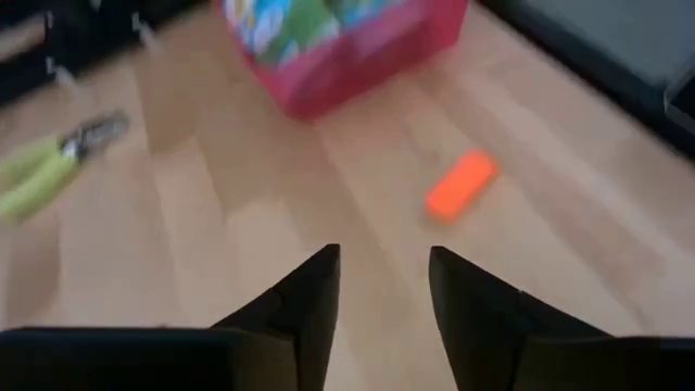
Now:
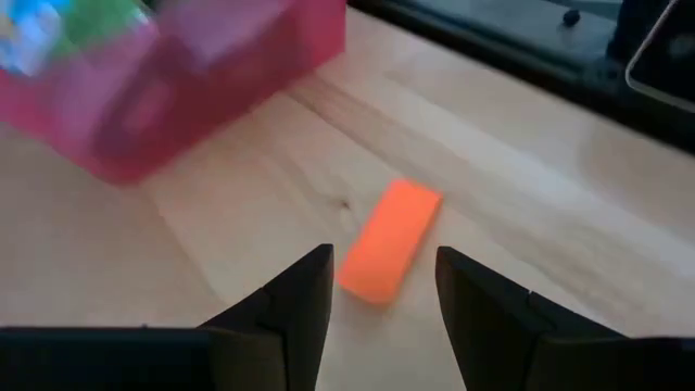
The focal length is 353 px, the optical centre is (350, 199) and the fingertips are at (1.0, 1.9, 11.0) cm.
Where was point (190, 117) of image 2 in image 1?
[347, 85]
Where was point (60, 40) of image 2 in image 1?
[280, 33]
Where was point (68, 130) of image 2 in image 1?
[280, 87]
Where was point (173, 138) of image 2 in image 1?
[334, 97]
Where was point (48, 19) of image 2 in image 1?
[275, 18]
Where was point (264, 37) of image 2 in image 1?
[404, 37]
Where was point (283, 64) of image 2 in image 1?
[411, 52]
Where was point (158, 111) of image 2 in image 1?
[330, 81]
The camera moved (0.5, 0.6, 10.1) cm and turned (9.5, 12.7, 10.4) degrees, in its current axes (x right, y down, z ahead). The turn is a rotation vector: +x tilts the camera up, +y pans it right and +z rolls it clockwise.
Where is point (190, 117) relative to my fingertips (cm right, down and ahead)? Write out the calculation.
Match in image 1: (347, 85)
Lens distortion: small
Without the rotation = (347, 85) rotated by (-9.5, -12.7, -10.4) degrees = (254, 154)
Disparity in x = 254 - 190 = 64 px
Pixels from centre = 254 - 350 = -96 px
Depth = (focal length × move right - pixels from centre × move ahead) / disparity = (353 × 0.5 - (-96) × 10.1) / 64 = (176.5 - (-969.6)) / 64 = 1146.1 / 64 = 17.9 cm
Right of the camera = (x - centre x) × depth / focal length = (190 - 350) × 17.9 / 353 = -8.1 cm
Down from the camera = (y - centre y) × depth / focal length = (117 - 199) × 17.9 / 353 = -4.2 cm
Offset = (right, down, depth) - fingertips = (-8.1, -4.2, 17.9) - (1.0, 1.9, 11.0) = (-9.1, -6.1, 6.9) cm
Between the fingers? no
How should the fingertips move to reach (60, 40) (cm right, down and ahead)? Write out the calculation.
Match in image 1: (280, 33)
Lens distortion: small
Without the rotation = (280, 33) rotated by (-9.5, -12.7, -10.4) degrees = (176, 112)
Disparity in x = 176 - 60 = 116 px
Pixels from centre = 176 - 350 = -174 px
Depth = (focal length × move right - pixels from centre × move ahead) / disparity = (353 × 0.5 - (-174) × 10.1) / 116 = (176.5 - (-1757.4)) / 116 = 1933.9 / 116 = 16.7 cm
Right of the camera ≈ -13.9 cm
Down from the camera ≈ -7.6 cm
Offset = (right, down, depth) - fingertips = (-13.9, -7.6, 16.7) - (1.0, 1.9, 11.0) = (-14.9, -9.5, 5.7) cm
Between the fingers? no
